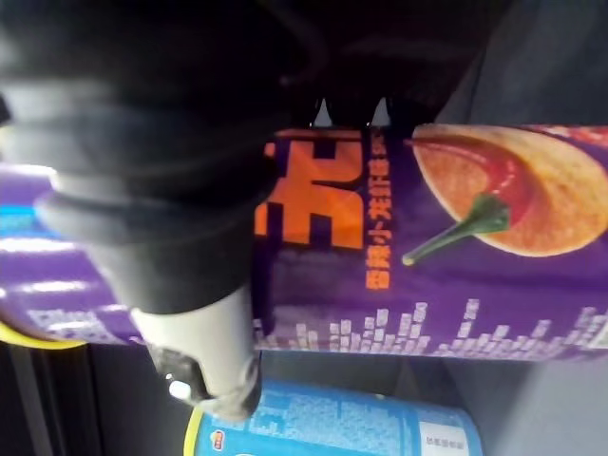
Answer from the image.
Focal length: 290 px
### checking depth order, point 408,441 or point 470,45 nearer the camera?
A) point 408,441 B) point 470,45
B

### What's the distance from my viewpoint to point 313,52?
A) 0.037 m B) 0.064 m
B

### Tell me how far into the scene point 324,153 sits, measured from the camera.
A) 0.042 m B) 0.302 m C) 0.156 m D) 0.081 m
D

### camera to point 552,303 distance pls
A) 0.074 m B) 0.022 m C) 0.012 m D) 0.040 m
A

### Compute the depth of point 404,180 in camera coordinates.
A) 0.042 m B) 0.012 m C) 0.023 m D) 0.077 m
D

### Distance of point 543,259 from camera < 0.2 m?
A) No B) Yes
B

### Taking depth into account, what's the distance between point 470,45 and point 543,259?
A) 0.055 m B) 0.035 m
A

